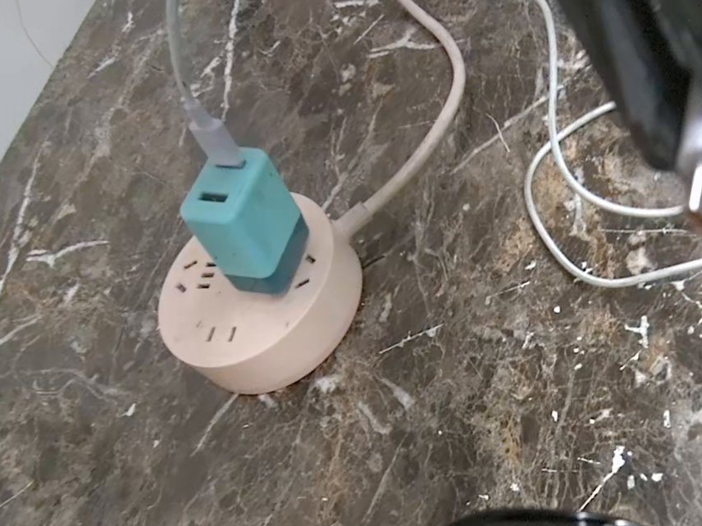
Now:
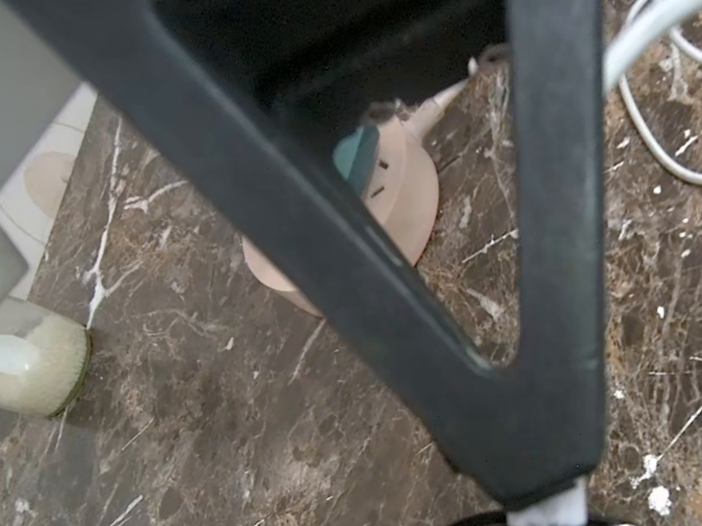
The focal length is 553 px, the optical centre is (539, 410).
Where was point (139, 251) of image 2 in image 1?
[39, 305]
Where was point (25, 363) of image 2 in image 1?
out of view
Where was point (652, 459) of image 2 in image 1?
out of view
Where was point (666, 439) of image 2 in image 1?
out of view
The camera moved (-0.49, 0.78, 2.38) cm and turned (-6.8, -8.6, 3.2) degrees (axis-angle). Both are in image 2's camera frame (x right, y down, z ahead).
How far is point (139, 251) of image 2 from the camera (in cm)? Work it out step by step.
In image 1: (39, 305)
Lens distortion: small, but non-square pixels can throw off triangulation
Depth ≈ 37.2 cm
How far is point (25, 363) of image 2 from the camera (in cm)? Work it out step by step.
In image 1: out of view, so can't triangulate
Depth ≈ 33.8 cm
